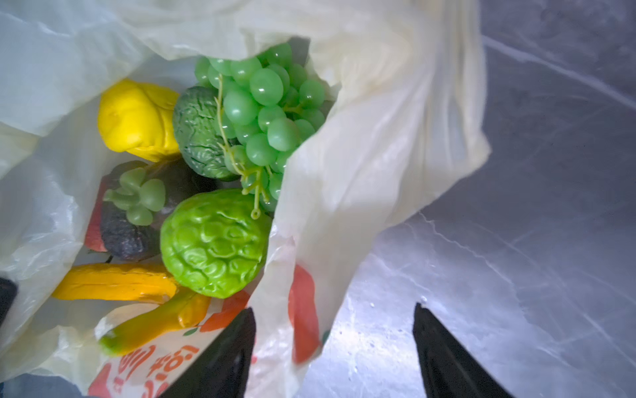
The bright green bumpy fruit at (213, 244) sits 139 millimetres from the camera.
The z-distance from the camera to the yellow lemon at (134, 120) is 164 millimetres.
The estimated depth of the banana at (117, 282) from the camera is 185 millimetres.
By my estimate, the dark avocado at (123, 234) is 178 millimetres from the camera.
Pixel (135, 238) is at a depth of 178 millimetres.
The camera sees pixel (386, 251) at a depth of 160 millimetres.
In camera coordinates, pixel (559, 169) has a depth of 130 millimetres.
By my estimate, pixel (342, 306) is 170 millimetres from the camera.
